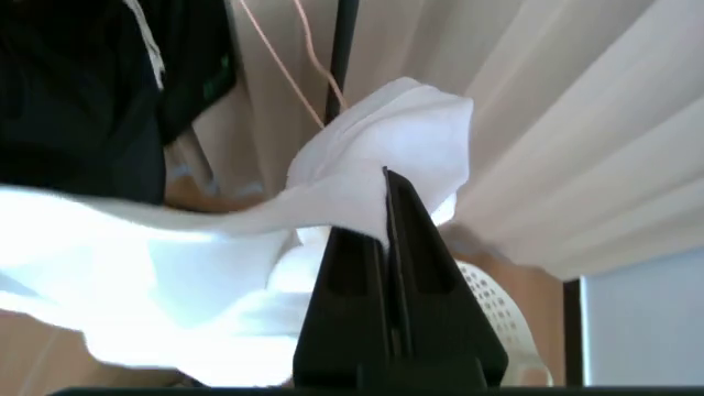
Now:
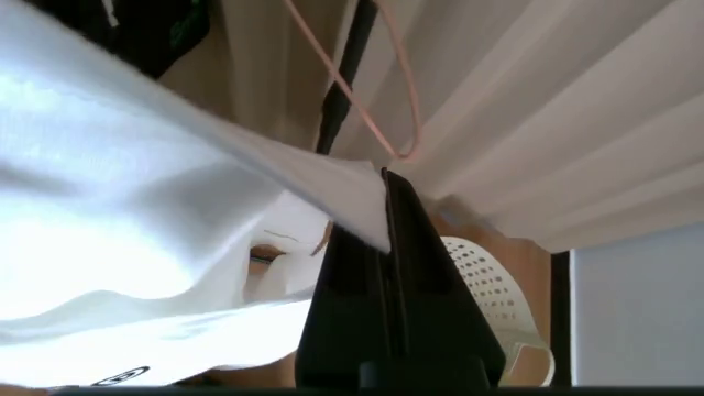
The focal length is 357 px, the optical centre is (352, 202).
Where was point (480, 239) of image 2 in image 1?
[488, 267]
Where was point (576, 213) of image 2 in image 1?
[579, 240]
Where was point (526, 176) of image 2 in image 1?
[521, 203]
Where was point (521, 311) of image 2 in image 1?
[523, 334]
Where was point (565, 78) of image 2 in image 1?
[533, 116]
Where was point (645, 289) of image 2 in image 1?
[652, 315]
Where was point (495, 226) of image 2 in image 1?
[503, 253]
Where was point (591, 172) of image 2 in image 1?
[580, 198]
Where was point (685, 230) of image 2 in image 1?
[686, 255]
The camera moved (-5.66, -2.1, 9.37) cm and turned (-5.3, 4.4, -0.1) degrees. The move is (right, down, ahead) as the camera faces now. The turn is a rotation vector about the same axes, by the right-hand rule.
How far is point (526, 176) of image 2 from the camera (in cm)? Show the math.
In image 1: (521, 203)
Lens distortion: small
Corrected for the turn = (521, 203) rotated by (5.3, -4.4, 0.1) degrees = (489, 171)
Parallax in x = 489 - 526 = -37 px
Pixels from centre = 489 - 352 = 137 px
Depth = (focal length * move right - pixels from centre * move ahead) / parallax = (357 * (-5.66) - 137 * 9.37) / (-37) = (-2020.62 - 1283.69) / (-37) = -3304.31 / (-37) = 89.3 cm
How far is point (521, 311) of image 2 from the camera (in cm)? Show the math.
In image 1: (523, 334)
Lens distortion: small
Corrected for the turn = (523, 334) rotated by (5.3, -4.4, 0.1) degrees = (486, 294)
Parallax in x = 486 - 521 = -35 px
Pixels from centre = 486 - 352 = 134 px
Depth = (focal length * move right - pixels from centre * move ahead) / parallax = (357 * (-5.66) - 134 * 9.37) / (-35) = (-2020.62 - 1255.58) / (-35) = -3276.2 / (-35) = 93.6 cm
